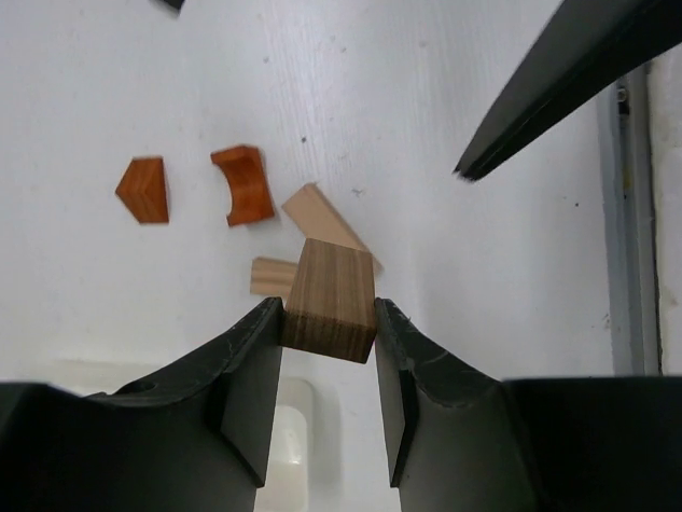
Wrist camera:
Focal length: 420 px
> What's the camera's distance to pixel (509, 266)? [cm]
33.0 cm.
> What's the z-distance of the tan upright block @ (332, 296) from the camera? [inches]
5.7 in.
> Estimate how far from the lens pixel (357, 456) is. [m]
0.380 m.
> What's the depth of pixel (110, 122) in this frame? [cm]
36.9 cm.
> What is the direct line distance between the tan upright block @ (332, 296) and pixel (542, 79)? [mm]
88 mm.
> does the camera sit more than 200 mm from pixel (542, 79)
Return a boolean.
False
